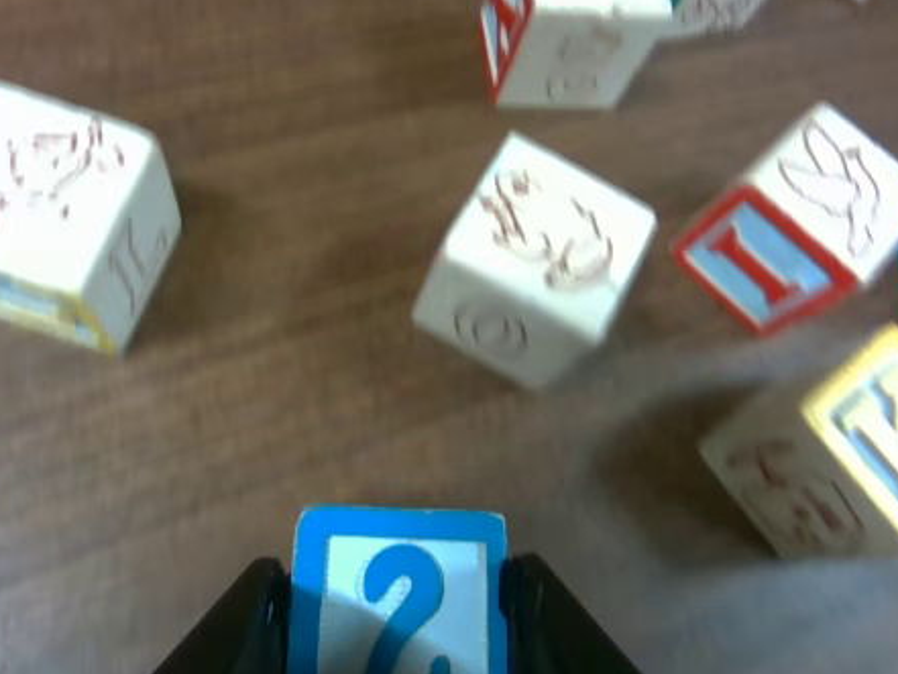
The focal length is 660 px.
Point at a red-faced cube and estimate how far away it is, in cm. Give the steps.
Position in the image: (793, 243)
Endpoints: (748, 170), (864, 286)
Span in pixels = sqrt((864 - 748)^2 + (286 - 170)^2) = 164 px
True span ≈ 3.0 cm
Depth = focal length * true span / span in pixels = 660 * 3.0 / 164 = 12.1 cm
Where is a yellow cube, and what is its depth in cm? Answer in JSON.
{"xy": [860, 459], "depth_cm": 10.6}
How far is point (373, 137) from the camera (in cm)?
15.0
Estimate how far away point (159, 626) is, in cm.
11.0
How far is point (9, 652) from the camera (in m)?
0.106
